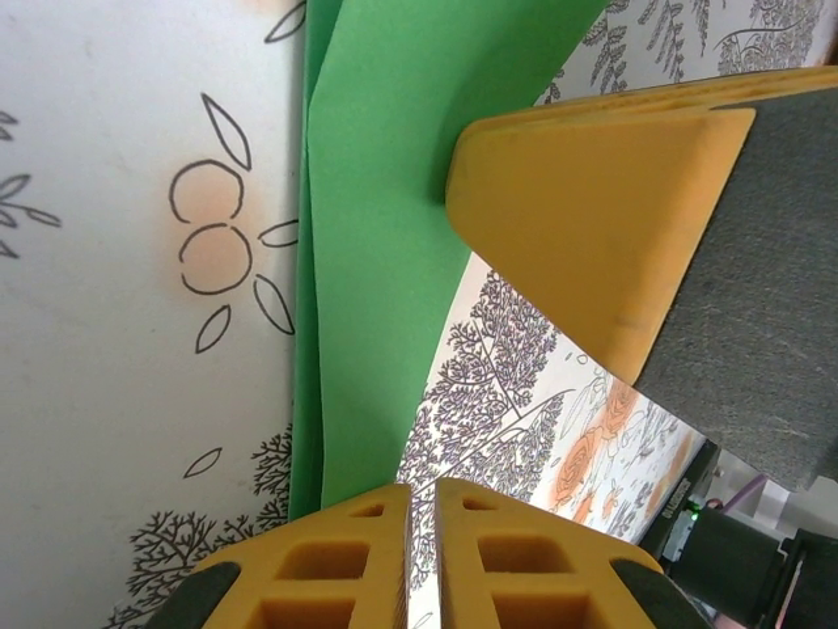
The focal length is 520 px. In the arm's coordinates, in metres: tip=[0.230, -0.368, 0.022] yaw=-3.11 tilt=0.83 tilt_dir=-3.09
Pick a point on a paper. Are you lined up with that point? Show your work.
Paper: at (380, 197)
Spot straight below the gripper: (387, 482)
Offset right in the image ≈ 0.003 m
Offset up in the image ≈ 0.054 m
Image right, in the arm's axes = (cos(yaw), sin(yaw)) = (cos(-3.11), sin(-3.11)) = (-1.000, -0.032)
Image up, in the arm's axes = (-sin(yaw), cos(yaw)) = (0.032, -1.000)
Move = offset right × image right + offset up × image up = 0.003 × (-1.000, -0.032) + 0.054 × (0.032, -1.000) = (-0.001, -0.054) m
Goal = tip + move = (0.230, -0.368) + (-0.001, -0.054) = (0.229, -0.422) m
Length of the move = √((-0.001)² + (-0.054)²) = 0.054 m
Lined up (within 0.02 m)? 0.054 ≥ 0.02, so no
